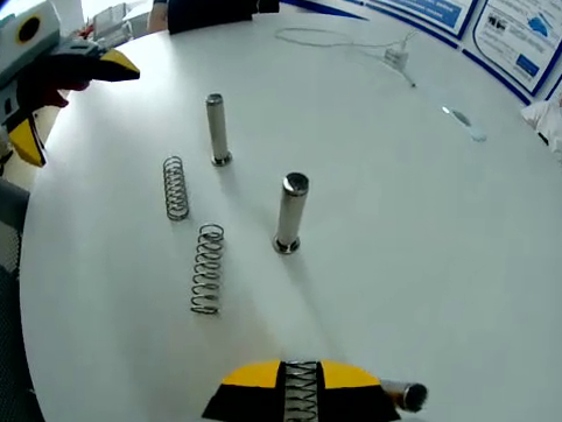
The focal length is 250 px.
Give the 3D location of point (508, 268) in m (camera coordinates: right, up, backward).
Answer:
(0.210, -0.044, -0.149)

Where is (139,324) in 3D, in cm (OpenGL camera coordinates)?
(-8.5, -6.2, -11.5)

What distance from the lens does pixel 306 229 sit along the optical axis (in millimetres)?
157

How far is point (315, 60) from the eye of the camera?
1.101ft

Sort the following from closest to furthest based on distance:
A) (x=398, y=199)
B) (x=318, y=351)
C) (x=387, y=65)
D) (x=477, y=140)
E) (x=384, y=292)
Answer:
(x=318, y=351) → (x=384, y=292) → (x=398, y=199) → (x=477, y=140) → (x=387, y=65)

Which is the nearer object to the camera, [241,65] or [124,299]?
[124,299]

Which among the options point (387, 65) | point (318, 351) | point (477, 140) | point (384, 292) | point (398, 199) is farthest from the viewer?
point (387, 65)

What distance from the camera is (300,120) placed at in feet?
0.741

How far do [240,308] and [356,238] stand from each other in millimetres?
86

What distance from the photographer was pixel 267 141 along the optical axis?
204mm

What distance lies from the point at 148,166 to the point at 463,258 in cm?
26.7

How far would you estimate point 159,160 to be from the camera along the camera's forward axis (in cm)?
18.8

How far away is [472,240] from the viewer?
162 millimetres

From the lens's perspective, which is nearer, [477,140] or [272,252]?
[272,252]

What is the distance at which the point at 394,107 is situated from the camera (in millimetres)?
268

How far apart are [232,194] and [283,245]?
0.055 metres

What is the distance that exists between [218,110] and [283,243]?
94 millimetres

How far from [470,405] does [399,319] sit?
91 mm

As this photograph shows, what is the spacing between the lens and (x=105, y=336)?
0.107m

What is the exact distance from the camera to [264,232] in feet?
0.504

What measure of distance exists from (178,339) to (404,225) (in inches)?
6.60

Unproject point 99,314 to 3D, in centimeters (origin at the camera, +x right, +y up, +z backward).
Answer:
(-11.8, -5.9, -11.4)

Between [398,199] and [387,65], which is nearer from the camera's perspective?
[398,199]
